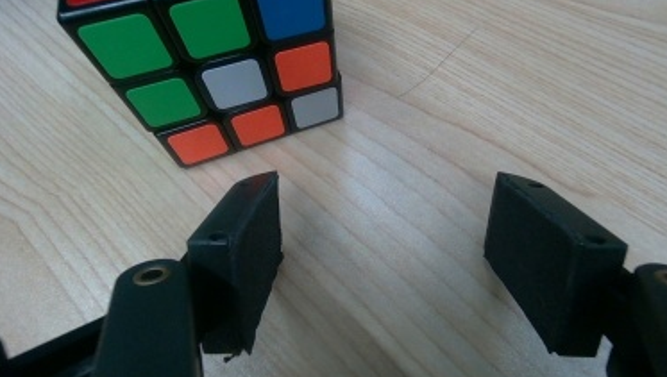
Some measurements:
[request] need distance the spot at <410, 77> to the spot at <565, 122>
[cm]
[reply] 5.3cm
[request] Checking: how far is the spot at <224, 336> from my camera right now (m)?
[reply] 0.066m
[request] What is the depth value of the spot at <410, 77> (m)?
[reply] 0.137m
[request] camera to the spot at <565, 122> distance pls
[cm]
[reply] 12.3cm
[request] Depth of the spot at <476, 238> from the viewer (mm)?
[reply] 107mm
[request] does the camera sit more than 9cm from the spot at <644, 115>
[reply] yep
